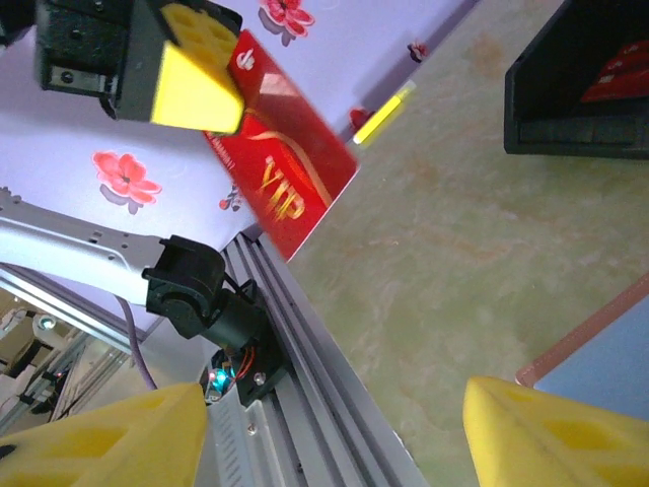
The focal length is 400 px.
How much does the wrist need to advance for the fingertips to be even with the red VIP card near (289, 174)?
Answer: The approach depth from the fingertips to the red VIP card near (289, 174) is about 8.3 centimetres.
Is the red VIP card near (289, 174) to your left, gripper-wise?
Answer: yes
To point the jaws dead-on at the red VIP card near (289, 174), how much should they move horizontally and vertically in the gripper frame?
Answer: In the gripper frame, pointing the fingers straight at the red VIP card near (289, 174) calls for a shift of 1.7 centimetres to the left and 3.2 centimetres up.
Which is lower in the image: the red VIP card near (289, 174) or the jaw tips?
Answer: In the image, the jaw tips appear lower than the red VIP card near (289, 174).
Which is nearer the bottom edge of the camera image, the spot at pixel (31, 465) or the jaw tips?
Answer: The spot at pixel (31, 465) is nearer the bottom of the camera image than the jaw tips.
